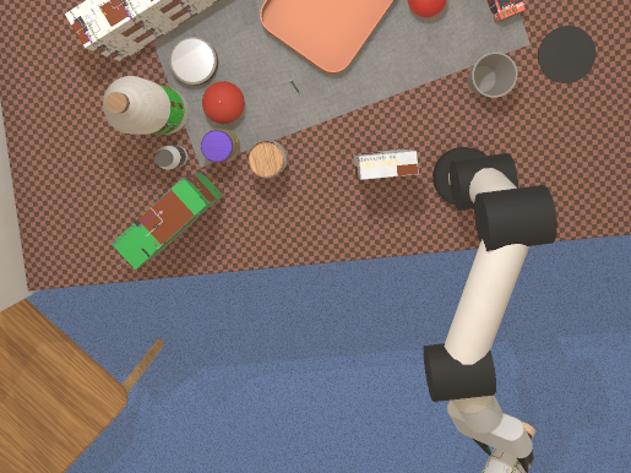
**Depth estimate for the jar located at [267, 158], please. In m, please. Digits only.**
1.15

**what is distance of the bottle located at [170, 157] to the camera
In m, please. Digits only.**
1.16

**Kindly provide the distance between the jar located at [267, 158] and the bottle located at [170, 157]. In m, please. Digits only.**
0.17

**Along the viewing direction, how far away is the surface at [434, 329] in m? Digits only.**
2.19

**What's the range from the camera to the surface at [170, 185] in m? Digits only.**
1.28

